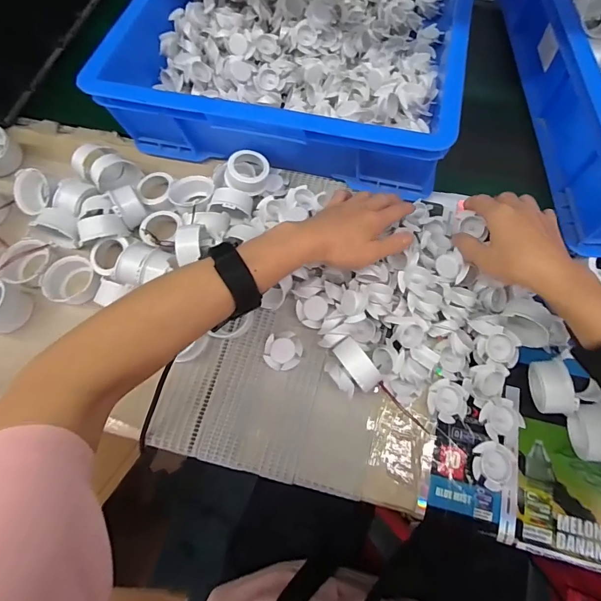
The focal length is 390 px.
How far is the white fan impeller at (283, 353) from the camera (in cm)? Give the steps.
Edges: (263, 351), (303, 351)
Real size ~ 4.3 cm
Apparent size = 303 - 263 = 40 px
Depth = focal length * real size / apparent size = 390 * 4.3 / 40 = 41.9 cm
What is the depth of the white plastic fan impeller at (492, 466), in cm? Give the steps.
Edges: (494, 441), (494, 491)
Real size ~ 4.8 cm
Apparent size = 491 - 441 = 50 px
Depth = focal length * real size / apparent size = 390 * 4.8 / 50 = 37.4 cm
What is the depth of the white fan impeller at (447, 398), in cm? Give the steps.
Edges: (447, 379), (447, 423)
Real size ~ 4.5 cm
Apparent size = 423 - 379 = 44 px
Depth = focal length * real size / apparent size = 390 * 4.5 / 44 = 39.9 cm
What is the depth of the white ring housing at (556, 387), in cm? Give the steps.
Edges: (553, 359), (553, 414)
Real size ~ 5.4 cm
Apparent size = 414 - 359 = 55 px
Depth = focal length * real size / apparent size = 390 * 5.4 / 55 = 38.3 cm
